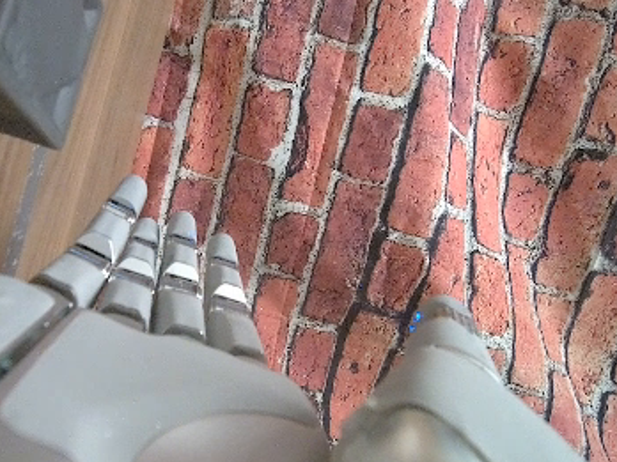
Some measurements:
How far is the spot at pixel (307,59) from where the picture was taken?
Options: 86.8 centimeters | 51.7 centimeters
51.7 centimeters
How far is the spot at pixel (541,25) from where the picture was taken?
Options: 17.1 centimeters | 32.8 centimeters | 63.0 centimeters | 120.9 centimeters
63.0 centimeters
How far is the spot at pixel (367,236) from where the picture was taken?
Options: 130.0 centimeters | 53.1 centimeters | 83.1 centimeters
53.1 centimeters
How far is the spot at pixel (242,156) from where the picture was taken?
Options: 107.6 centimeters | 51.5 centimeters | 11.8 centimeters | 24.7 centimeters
51.5 centimeters
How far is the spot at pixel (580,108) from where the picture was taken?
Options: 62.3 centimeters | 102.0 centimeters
62.3 centimeters
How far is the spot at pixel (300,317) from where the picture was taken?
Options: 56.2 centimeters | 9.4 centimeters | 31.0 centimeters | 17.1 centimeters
56.2 centimeters
